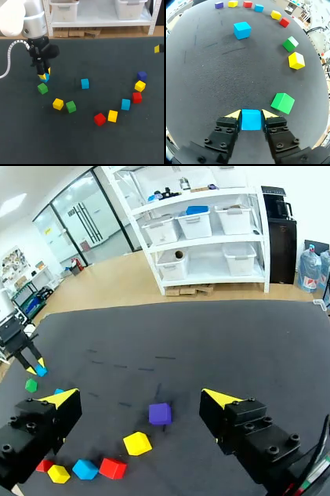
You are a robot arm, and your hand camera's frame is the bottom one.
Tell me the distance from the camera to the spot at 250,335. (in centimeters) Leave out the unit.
31.4
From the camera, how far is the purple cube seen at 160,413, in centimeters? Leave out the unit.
23.4
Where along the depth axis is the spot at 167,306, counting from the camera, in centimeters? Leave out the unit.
46.3
